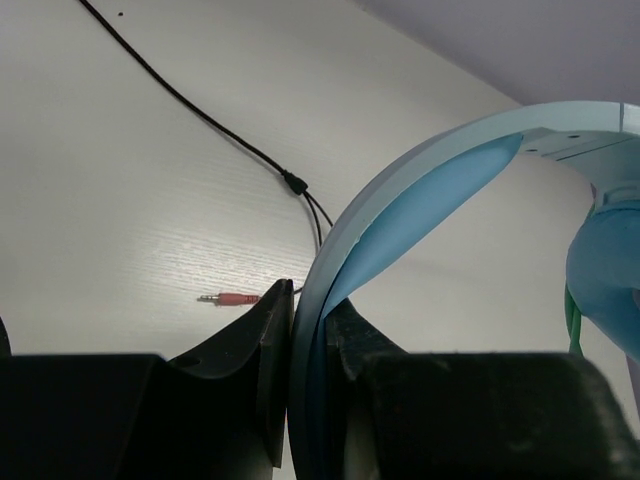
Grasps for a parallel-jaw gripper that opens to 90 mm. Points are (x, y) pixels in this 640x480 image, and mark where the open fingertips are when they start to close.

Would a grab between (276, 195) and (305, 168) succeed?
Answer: Yes

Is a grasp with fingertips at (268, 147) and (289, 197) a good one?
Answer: No

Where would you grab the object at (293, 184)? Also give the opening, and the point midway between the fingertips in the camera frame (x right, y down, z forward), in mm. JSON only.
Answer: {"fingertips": [[278, 188], [294, 167]], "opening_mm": 31, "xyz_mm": [-34, -64, 370]}

